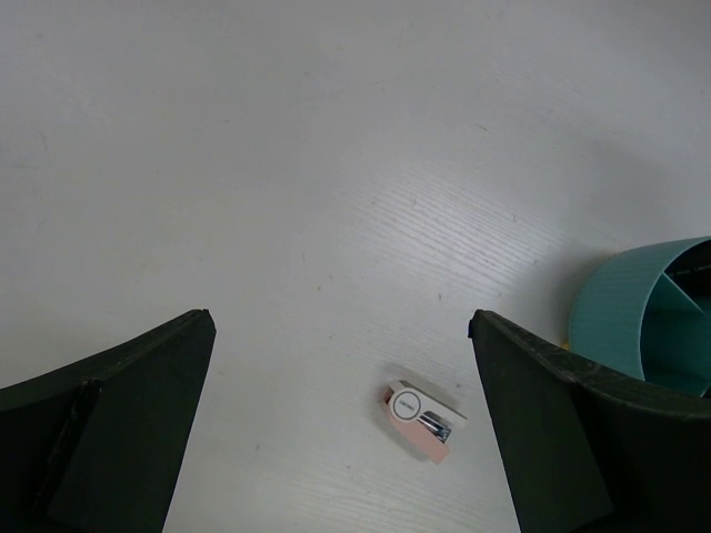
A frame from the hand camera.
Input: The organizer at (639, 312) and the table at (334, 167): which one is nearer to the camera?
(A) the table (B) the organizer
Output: (B) the organizer
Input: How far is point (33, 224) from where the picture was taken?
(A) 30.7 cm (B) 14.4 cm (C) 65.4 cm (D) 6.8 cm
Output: (A) 30.7 cm
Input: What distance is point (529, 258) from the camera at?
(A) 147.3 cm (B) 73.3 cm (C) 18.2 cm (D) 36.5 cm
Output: (D) 36.5 cm
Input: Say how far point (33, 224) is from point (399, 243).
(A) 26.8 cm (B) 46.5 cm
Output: (A) 26.8 cm
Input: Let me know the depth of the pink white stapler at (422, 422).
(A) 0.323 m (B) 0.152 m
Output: (A) 0.323 m
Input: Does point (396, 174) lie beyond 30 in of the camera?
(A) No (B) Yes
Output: (A) No
